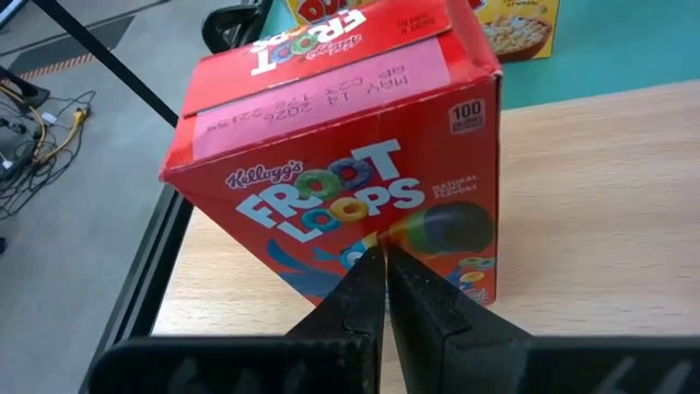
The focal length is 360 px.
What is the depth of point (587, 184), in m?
0.171
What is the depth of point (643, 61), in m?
0.242
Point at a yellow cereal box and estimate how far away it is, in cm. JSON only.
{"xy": [518, 21], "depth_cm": 24.9}
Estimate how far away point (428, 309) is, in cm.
6.7
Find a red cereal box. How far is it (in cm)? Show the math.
Pixel: (334, 153)
Opposite edges: (170, 152), (498, 152)
Size in pixels = 498 - 170 = 328 px
Actual size ≈ 7.4 cm
Depth = focal length × actual size / size in pixels = 360 × 7.4 / 328 = 8.1 cm
